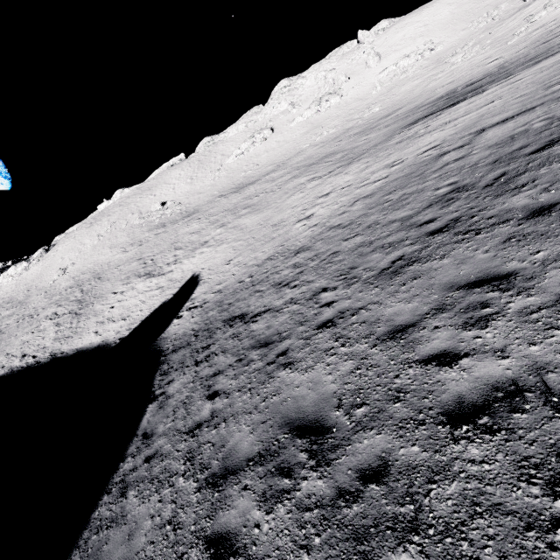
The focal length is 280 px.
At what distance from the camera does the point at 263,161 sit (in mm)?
55625

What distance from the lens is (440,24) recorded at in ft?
167

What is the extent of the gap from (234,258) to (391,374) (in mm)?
19886

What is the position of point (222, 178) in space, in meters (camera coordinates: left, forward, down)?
(11.83, 57.81, -20.87)

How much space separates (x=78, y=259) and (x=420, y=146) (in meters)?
60.7

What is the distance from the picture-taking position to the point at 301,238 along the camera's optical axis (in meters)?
17.4

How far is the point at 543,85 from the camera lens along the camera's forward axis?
13.7m

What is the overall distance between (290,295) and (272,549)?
8.03 meters

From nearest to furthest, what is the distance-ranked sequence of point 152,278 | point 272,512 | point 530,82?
point 272,512, point 530,82, point 152,278

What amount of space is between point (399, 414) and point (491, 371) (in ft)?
4.41

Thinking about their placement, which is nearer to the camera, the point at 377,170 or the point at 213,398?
the point at 213,398

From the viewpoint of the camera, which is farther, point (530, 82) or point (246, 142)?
point (246, 142)

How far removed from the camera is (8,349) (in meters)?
29.9

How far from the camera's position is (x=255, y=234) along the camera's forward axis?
2534 cm

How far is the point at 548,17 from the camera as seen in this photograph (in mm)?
33438

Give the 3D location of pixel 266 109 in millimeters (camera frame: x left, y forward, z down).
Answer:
(3421, 70625, -42927)

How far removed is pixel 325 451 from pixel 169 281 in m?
27.0

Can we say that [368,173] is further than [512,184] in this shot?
Yes

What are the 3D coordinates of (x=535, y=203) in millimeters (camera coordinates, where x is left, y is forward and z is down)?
(-5779, 6344, -1735)

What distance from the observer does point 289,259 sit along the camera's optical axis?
606 inches

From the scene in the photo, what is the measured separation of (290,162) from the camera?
152 ft

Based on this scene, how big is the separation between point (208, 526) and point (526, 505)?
408 centimetres

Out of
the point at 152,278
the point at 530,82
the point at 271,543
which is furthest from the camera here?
the point at 152,278
